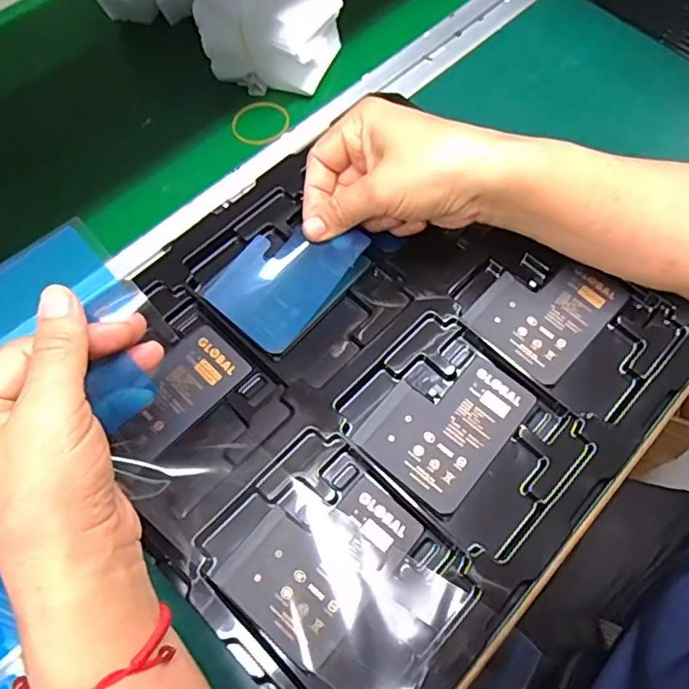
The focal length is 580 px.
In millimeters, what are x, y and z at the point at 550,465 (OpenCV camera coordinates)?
(111, 65, 311)

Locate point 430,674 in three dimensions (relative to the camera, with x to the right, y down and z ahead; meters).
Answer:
(0.039, 0.152, 0.266)

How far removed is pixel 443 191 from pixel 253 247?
12.3 centimetres

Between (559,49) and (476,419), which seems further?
(559,49)

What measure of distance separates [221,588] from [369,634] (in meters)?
0.075

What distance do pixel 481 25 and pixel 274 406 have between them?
415 mm

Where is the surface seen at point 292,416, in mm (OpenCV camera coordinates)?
(-29, 40, 320)

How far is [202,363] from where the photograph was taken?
334mm

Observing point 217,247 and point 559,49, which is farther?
point 559,49

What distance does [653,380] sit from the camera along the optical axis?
0.334m

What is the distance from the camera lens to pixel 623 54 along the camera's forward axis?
50.9 centimetres

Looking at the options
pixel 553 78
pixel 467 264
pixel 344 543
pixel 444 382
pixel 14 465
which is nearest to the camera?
pixel 14 465

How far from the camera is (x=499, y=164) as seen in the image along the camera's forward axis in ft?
1.007

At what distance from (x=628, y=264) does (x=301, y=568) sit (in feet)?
0.828

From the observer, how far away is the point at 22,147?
51.1 centimetres

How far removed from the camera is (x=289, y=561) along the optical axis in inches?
11.49

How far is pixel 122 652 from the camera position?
214 mm

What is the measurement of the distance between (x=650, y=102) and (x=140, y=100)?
448mm

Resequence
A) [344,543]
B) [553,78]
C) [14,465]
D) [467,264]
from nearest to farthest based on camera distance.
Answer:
[14,465] < [344,543] < [467,264] < [553,78]

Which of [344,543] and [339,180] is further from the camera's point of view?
[339,180]

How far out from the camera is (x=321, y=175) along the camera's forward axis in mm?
345

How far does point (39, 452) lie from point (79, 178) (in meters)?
0.411

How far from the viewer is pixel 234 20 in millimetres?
434
